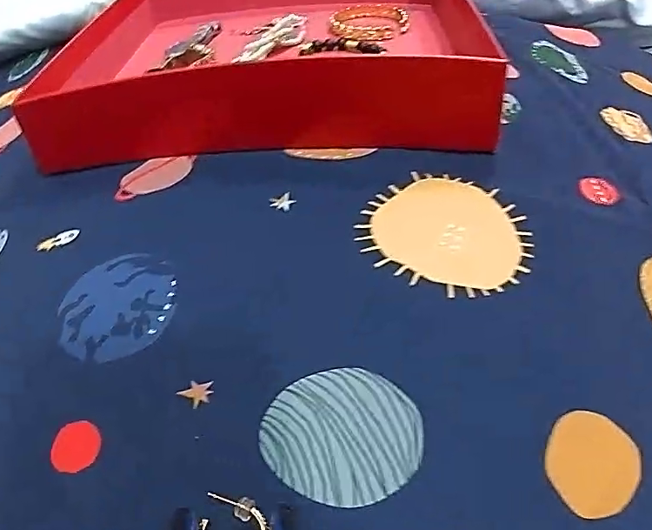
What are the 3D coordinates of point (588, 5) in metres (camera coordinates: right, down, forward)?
(0.245, -0.250, 0.413)

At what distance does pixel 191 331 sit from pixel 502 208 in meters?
0.139

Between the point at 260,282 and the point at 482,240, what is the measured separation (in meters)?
0.089

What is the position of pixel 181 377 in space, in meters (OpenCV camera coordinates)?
(-0.048, 0.037, 0.173)

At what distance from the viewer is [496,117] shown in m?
0.237

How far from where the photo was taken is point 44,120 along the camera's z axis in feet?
0.803

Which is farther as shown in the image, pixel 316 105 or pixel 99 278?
pixel 316 105

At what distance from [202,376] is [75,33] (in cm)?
41.6

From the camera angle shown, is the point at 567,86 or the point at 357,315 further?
the point at 567,86

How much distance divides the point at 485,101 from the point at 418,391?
0.140 m

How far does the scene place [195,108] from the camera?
24.4 centimetres

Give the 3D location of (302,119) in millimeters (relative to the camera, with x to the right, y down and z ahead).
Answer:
(-9, -68, 247)

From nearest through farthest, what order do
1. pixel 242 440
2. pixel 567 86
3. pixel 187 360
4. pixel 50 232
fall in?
pixel 242 440
pixel 187 360
pixel 50 232
pixel 567 86

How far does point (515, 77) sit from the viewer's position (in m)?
0.316

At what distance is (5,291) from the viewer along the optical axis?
0.688 ft

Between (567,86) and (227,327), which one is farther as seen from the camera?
(567,86)

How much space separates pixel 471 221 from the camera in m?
0.218

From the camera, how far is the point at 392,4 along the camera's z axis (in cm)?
41.5

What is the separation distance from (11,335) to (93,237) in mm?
59

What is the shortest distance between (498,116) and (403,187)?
0.194ft

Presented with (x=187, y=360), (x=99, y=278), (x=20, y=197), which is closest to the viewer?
(x=187, y=360)

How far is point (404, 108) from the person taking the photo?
0.785 feet

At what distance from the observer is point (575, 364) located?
169 millimetres
